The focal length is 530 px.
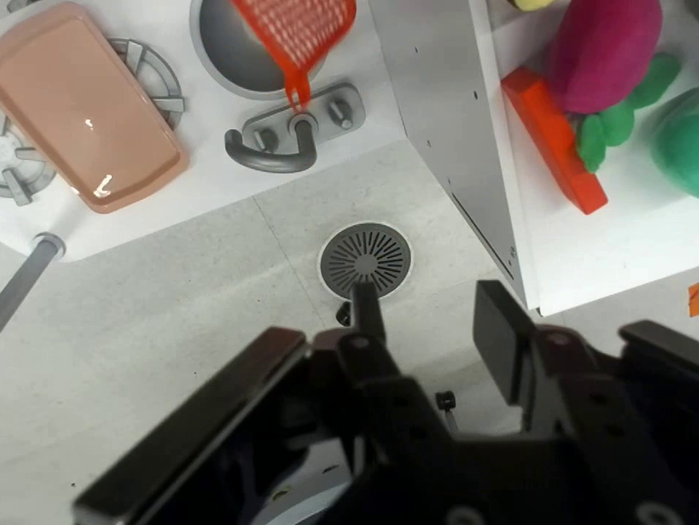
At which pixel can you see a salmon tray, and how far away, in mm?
(81,110), 627 mm

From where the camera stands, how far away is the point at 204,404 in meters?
0.103

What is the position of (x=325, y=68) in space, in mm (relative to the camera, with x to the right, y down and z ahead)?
(-28, -231, 634)

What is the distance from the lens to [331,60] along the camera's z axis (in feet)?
2.070

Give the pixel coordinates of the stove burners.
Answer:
(17, 190)

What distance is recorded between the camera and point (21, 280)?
25.59 inches

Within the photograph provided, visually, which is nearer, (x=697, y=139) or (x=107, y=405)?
(x=697, y=139)

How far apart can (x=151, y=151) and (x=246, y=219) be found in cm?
57.0

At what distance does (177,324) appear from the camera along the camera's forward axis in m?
1.378

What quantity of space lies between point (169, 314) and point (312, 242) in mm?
425

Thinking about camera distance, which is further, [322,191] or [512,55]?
[322,191]

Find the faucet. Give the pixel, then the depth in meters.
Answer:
[274, 162], 0.516 meters

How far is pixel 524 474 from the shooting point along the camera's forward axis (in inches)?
3.46

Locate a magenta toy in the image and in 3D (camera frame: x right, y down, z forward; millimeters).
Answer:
(606, 55), at (116, -93, 243)

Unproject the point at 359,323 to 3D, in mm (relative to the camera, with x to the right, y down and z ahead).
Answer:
(3, 16, 142)

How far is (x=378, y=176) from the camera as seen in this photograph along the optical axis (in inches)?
46.98

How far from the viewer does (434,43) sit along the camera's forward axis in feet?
1.212

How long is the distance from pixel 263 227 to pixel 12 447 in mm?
1047

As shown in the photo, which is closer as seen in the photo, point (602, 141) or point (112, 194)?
point (602, 141)

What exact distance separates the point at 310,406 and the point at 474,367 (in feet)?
4.966

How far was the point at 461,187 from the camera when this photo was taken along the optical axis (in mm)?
450
